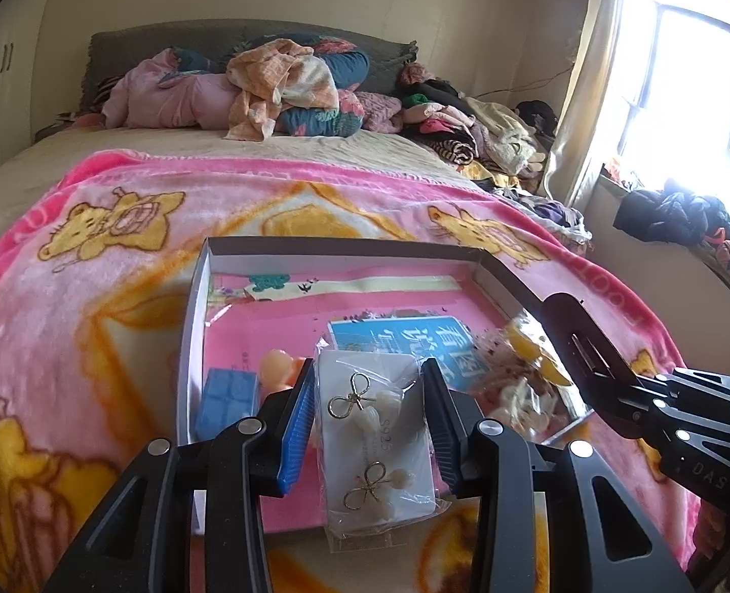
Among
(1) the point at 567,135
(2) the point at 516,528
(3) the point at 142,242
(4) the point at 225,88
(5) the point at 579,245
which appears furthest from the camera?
(1) the point at 567,135

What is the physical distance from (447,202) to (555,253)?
0.226m

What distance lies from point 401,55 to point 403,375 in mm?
2132

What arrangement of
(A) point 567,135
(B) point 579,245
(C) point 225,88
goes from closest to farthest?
(C) point 225,88
(B) point 579,245
(A) point 567,135

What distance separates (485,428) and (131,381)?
0.198 m

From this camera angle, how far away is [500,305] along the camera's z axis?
322 millimetres

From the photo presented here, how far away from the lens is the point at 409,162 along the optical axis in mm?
916

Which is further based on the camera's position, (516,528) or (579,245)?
(579,245)

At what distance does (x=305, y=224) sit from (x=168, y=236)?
0.551 feet

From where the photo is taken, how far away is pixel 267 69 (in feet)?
2.608

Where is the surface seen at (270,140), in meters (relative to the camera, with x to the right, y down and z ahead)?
(-0.290, -0.478, 0.844)

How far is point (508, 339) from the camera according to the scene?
222 millimetres

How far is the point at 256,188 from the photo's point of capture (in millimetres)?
429

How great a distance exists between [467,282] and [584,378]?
222 mm

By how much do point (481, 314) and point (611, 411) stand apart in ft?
0.625

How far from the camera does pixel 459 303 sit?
30.9cm

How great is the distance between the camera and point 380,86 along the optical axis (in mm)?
1613

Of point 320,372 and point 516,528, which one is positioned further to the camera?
point 320,372

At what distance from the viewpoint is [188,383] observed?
0.458ft

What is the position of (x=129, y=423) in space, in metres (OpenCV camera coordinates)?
(-0.137, 0.074, 0.132)

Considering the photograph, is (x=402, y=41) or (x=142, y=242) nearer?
(x=142, y=242)

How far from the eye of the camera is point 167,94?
0.803 meters

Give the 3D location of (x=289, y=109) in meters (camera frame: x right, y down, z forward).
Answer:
(-0.262, -0.638, 0.909)
